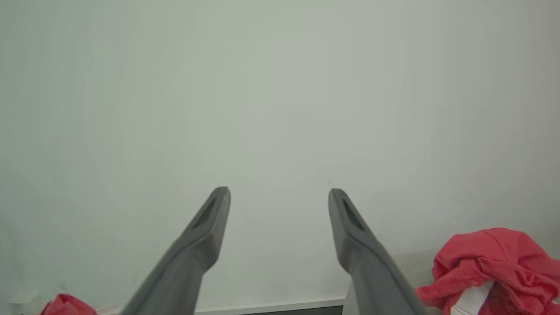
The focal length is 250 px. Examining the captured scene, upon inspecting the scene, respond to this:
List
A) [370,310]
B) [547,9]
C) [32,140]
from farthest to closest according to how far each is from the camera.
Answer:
1. [32,140]
2. [547,9]
3. [370,310]

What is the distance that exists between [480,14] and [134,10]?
2.742 ft

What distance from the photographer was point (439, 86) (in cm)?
63.4

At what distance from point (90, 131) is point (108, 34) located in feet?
0.843

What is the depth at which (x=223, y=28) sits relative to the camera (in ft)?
2.087

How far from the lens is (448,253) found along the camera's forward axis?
304mm

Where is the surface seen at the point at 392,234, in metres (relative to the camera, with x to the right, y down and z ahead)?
(0.319, 0.220, 0.697)

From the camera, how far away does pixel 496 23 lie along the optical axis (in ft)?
1.983

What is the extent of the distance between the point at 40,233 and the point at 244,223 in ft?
2.123

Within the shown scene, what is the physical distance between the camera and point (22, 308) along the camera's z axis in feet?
2.400

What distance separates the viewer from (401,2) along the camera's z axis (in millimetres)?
611

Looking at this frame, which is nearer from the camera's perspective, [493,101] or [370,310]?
[370,310]

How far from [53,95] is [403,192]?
0.982 meters

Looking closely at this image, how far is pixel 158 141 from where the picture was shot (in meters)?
0.686

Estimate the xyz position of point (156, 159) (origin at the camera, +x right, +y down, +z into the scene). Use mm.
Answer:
(-341, 6, 693)

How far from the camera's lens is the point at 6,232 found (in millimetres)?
746

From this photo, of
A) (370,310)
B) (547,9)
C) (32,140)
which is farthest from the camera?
(32,140)

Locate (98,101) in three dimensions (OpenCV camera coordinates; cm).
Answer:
(-48.3, -14.9, 67.4)

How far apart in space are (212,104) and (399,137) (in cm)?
49.3

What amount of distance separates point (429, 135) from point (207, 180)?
0.605 meters

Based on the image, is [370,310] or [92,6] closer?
[370,310]

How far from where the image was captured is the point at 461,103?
63.6 cm
